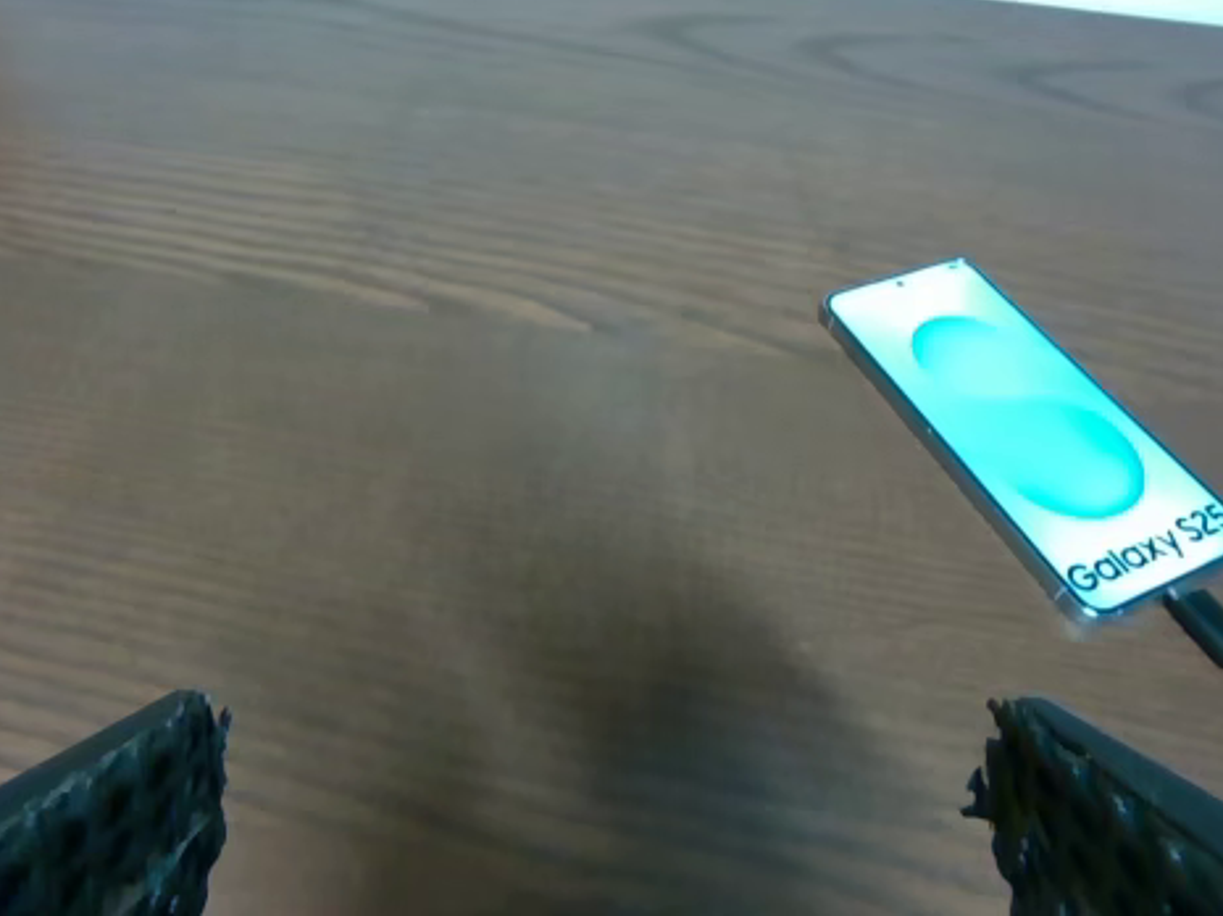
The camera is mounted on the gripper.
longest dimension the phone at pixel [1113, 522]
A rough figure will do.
Probably 0.15 metres.
